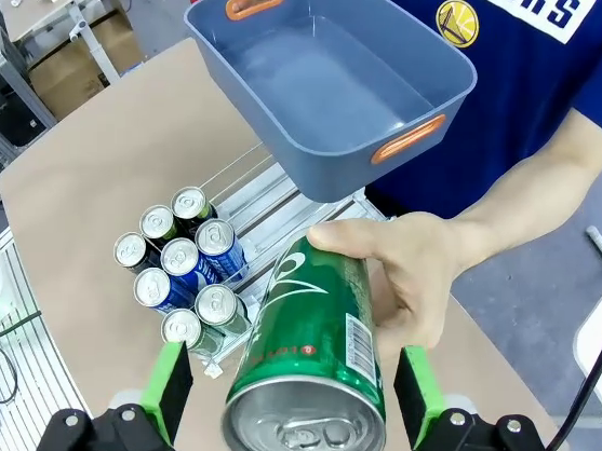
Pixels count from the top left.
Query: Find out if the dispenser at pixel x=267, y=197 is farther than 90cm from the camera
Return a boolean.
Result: False
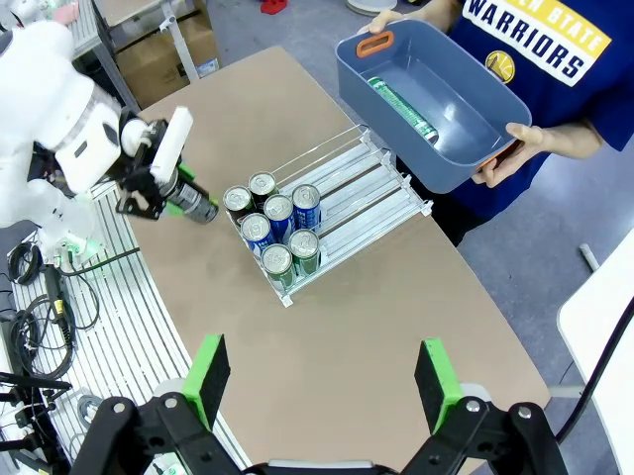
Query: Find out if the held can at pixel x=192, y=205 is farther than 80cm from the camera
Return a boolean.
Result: False
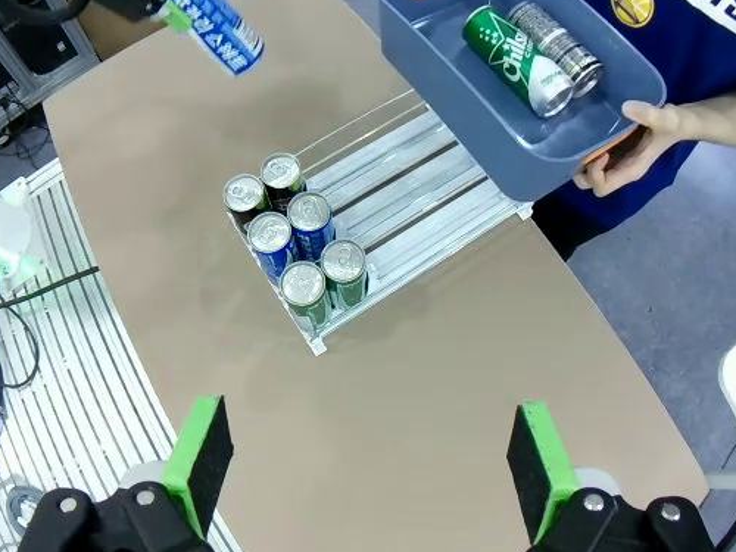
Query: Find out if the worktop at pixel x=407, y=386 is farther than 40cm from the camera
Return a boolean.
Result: True
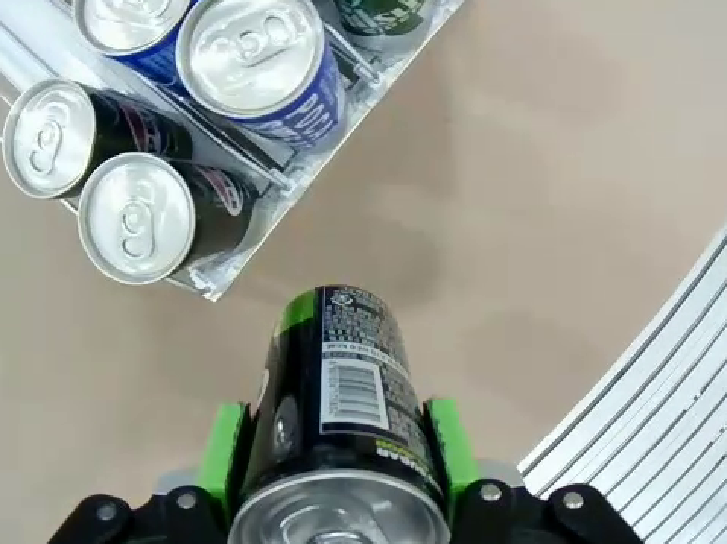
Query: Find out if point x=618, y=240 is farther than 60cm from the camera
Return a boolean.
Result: False
